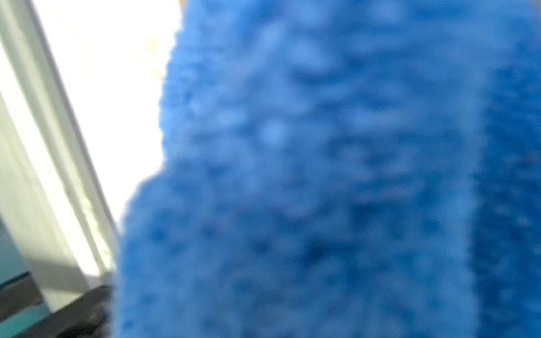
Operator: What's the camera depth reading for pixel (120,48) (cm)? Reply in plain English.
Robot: I'd say 9.5 centimetres.
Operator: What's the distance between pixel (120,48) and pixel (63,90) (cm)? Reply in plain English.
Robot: Somewhere around 2.2 centimetres.
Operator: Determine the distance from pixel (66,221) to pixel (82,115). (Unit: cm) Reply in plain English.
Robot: Estimated: 3.3 centimetres.
